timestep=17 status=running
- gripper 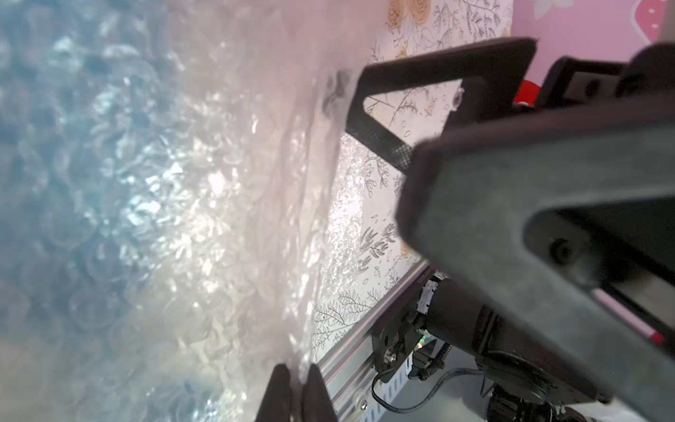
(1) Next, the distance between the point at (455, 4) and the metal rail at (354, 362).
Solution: Roughly 33.4 centimeters.
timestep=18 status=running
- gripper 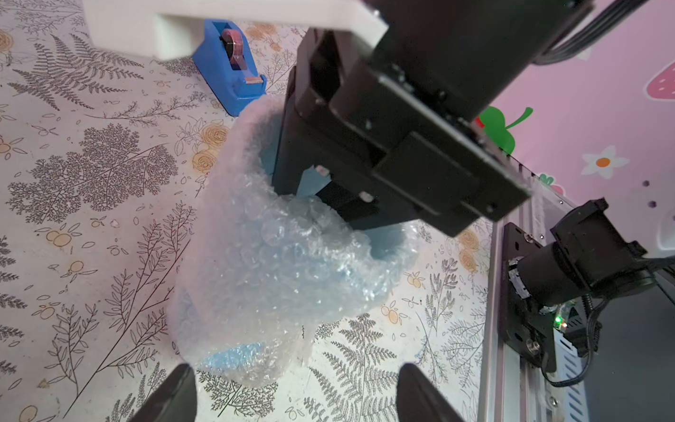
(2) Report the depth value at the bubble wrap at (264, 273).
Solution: Roughly 12.6 centimeters.
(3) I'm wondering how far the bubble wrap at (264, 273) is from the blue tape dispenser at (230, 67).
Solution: Roughly 30.5 centimeters.
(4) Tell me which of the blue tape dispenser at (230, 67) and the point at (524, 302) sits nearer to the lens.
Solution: The blue tape dispenser at (230, 67).
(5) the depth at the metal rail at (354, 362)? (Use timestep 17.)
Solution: Roughly 30.8 centimeters.
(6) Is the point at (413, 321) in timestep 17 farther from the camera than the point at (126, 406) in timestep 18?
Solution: Yes.
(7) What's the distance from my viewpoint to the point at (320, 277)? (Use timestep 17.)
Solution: Roughly 24.1 centimeters.
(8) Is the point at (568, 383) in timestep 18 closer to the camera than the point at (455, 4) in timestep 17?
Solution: No.
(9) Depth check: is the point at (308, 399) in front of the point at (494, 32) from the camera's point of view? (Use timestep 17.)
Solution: Yes.
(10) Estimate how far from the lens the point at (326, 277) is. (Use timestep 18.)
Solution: Roughly 11.9 centimeters.
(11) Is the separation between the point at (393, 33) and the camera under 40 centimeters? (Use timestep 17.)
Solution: Yes.
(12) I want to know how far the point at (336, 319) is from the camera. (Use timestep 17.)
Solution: Roughly 27.4 centimeters.
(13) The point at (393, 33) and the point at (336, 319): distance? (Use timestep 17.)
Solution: Roughly 22.1 centimeters.
